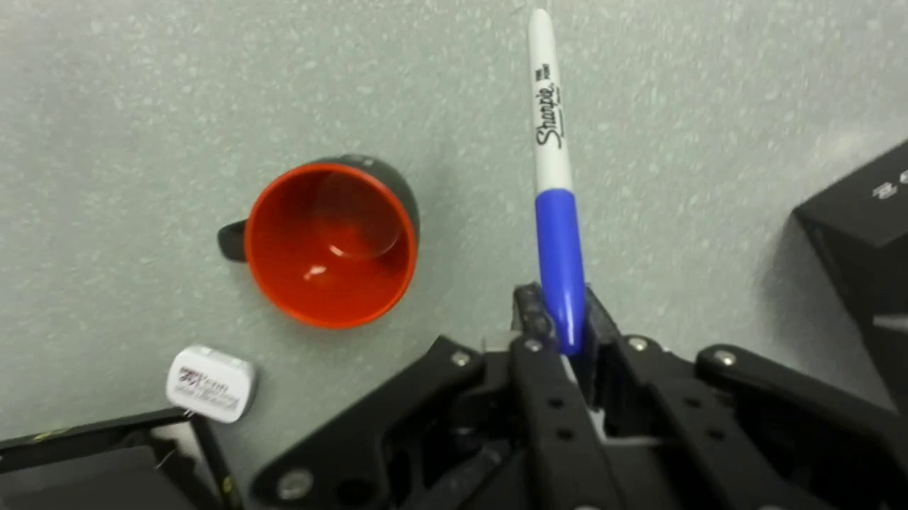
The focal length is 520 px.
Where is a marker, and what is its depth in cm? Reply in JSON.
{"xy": [556, 204], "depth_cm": 17.1}
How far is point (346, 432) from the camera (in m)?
0.096
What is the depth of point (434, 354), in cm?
12.3
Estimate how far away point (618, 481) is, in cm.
8.5
